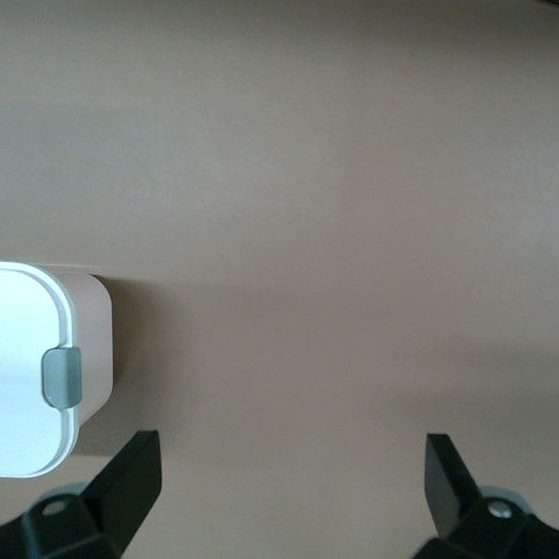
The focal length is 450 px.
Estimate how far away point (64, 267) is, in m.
0.613
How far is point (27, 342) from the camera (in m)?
0.468
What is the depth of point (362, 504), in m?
0.631
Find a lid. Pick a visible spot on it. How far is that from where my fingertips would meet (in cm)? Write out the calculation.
Where the fingertips would meet: at (298, 445), depth ≈ 16.4 cm
Lid: at (15, 355), depth ≈ 46.9 cm
Forward = object depth − fingertip depth = 46.9 − 16.4 = 30.5 cm
Right of the fingertips ≈ -31.7 cm
Down from the fingertips ≈ 1.8 cm
Total distance = √(forward² + right² + down²) = √(30.5² + (-31.7)² + 1.8²) = 44.0 cm
